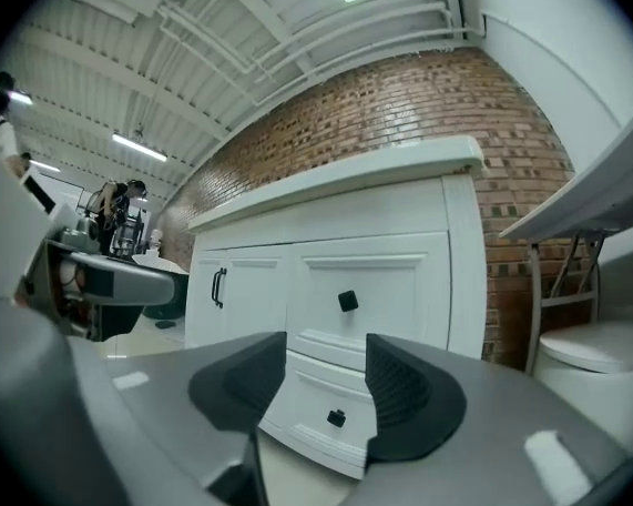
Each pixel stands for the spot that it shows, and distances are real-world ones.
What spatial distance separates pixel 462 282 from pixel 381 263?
0.117m

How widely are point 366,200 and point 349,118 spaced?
3.394 feet

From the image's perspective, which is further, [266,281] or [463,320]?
[266,281]

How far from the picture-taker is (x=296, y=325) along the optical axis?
0.311 m

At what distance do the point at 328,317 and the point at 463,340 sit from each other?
0.209 meters

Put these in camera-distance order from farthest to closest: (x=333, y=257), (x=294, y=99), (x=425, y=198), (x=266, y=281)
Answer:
(x=294, y=99) → (x=266, y=281) → (x=333, y=257) → (x=425, y=198)

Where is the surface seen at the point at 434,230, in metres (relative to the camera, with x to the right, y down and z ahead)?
(0.168, -0.033, 0.208)

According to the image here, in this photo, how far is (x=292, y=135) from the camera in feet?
4.027

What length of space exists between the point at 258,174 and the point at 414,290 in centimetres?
154.1

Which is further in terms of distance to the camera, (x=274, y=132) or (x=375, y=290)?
(x=274, y=132)

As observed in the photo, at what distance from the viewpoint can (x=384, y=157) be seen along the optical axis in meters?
0.233

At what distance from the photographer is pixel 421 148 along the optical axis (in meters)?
0.201

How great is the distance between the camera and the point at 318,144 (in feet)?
3.372

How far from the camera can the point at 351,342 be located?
0.247 m

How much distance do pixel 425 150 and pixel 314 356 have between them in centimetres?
38.6

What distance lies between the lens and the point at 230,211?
0.468 meters

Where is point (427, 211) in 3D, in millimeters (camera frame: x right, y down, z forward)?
(164, -62, 217)

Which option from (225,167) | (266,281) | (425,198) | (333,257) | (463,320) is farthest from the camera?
(225,167)

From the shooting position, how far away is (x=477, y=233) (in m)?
0.172

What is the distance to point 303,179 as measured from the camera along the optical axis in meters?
0.320

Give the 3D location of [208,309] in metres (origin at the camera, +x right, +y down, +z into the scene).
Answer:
(-0.383, 0.198, 0.524)

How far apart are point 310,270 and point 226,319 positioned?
1.099 feet
